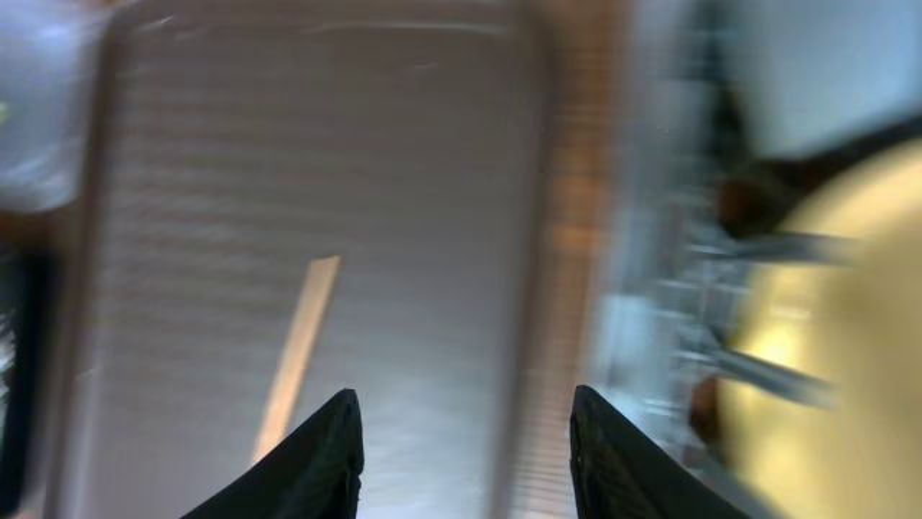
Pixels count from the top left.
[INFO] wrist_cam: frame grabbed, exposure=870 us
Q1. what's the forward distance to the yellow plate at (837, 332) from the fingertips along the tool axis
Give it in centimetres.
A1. 9.9

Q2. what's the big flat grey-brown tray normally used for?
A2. It's normally used for holding or carrying things.

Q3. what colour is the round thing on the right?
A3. pale yellow

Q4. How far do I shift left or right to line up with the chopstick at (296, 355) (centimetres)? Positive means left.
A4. 9.9

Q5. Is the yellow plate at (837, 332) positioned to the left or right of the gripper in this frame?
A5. right

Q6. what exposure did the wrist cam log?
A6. The logged exposure was 870 us.

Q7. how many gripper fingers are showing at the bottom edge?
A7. Two gripper fingers are showing.

